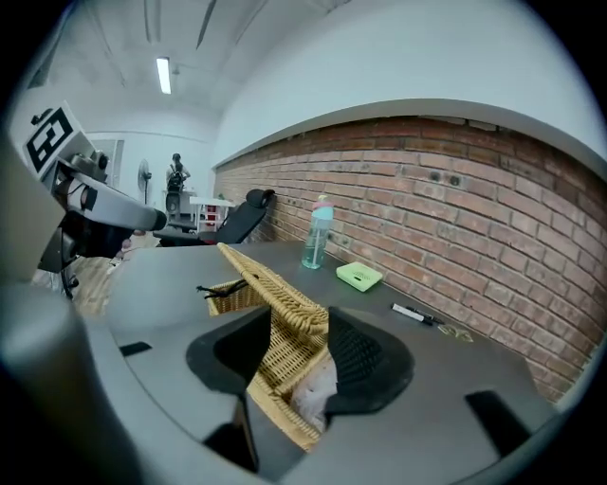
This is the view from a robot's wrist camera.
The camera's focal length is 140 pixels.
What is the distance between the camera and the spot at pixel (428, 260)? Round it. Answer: 42 centimetres
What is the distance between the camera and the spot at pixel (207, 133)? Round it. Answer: 295 centimetres
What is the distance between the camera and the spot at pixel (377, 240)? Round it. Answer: 56 centimetres
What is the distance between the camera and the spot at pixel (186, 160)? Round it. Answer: 292 centimetres
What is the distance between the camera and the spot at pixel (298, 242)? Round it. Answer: 84 centimetres
